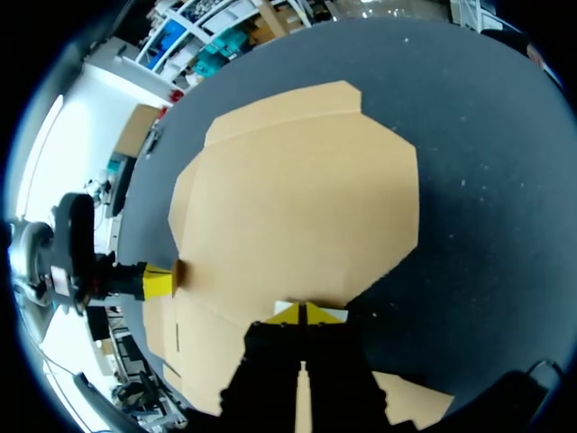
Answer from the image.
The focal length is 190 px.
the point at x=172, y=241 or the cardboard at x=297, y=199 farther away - the point at x=172, y=241
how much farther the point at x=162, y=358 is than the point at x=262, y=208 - 46mm
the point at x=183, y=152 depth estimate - 237mm
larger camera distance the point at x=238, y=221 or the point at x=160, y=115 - the point at x=160, y=115
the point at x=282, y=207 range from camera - 133mm
